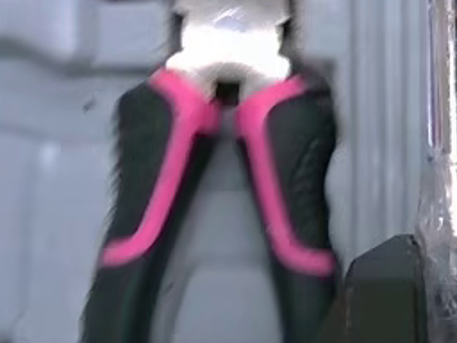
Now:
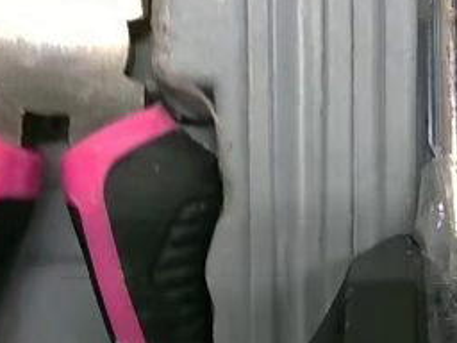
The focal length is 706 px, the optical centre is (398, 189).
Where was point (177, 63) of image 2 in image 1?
[309, 49]
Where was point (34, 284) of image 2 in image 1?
[208, 199]
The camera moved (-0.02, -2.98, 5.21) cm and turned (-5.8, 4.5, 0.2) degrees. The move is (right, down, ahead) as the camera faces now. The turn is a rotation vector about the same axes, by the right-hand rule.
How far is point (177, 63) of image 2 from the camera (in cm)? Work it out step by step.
In image 1: (309, 49)
Lens distortion: small
Without the rotation = (309, 49) rotated by (5.8, -4.5, -0.2) degrees = (248, -29)
Shift in y = -29 - 63 = -92 px
Pixels from centre = -29 - 189 = -218 px
Depth = (focal length · move down - pixels from centre · move ahead) / shift = (706 · (-2.98) - (-218) · 5.21) / (-92) = (-2103.88 - (-1135.78)) / (-92) = -968.1 / (-92) = 10.5 cm
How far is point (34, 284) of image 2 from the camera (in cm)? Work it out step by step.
In image 1: (208, 199)
Lens distortion: small
Without the rotation = (208, 199) rotated by (5.8, -4.5, -0.2) degrees = (146, 127)
Shift in y = 127 - 284 = -157 px
Pixels from centre = 127 - 189 = -62 px
Depth = (focal length · move down - pixels from centre · move ahead) / shift = (706 · (-2.98) - (-62) · 5.21) / (-157) = (-2103.88 - (-323.02)) / (-157) = -1780.86 / (-157) = 11.3 cm
